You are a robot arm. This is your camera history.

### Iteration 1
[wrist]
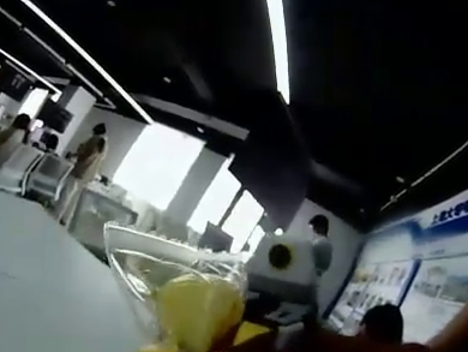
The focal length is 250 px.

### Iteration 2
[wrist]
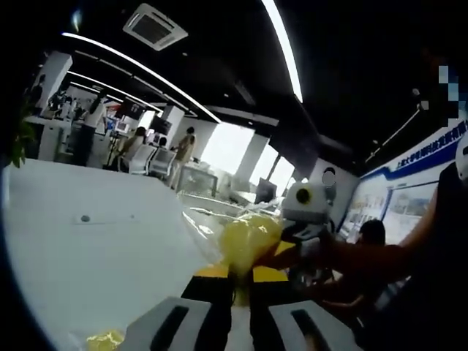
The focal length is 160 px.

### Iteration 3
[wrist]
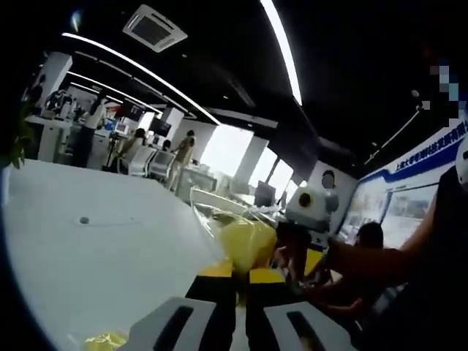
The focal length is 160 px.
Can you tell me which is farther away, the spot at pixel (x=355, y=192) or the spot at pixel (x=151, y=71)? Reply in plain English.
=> In terms of distance to the camera, between the spot at pixel (x=355, y=192) and the spot at pixel (x=151, y=71) the larger belongs to the spot at pixel (x=355, y=192).
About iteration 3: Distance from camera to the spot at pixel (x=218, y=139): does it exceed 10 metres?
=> no
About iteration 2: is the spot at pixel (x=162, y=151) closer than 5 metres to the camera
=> yes
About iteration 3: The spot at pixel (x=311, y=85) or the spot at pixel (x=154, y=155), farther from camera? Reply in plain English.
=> For the spot at pixel (x=311, y=85) versus the spot at pixel (x=154, y=155), the deeper object is the spot at pixel (x=154, y=155).
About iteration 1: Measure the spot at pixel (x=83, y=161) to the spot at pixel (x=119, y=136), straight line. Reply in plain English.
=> distance from the spot at pixel (x=83, y=161) to the spot at pixel (x=119, y=136) is roughly 2.38 metres
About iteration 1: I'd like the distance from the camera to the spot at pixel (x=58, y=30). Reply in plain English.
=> Seen from the camera, the spot at pixel (x=58, y=30) lies at a depth of 2.59 metres.
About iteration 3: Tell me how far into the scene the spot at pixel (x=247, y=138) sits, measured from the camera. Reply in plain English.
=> Along the camera's viewing axis, the spot at pixel (x=247, y=138) is 4.67 metres out.
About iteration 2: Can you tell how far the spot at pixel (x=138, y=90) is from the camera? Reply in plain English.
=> The spot at pixel (x=138, y=90) lies at roughly 4.00 metres from the camera.
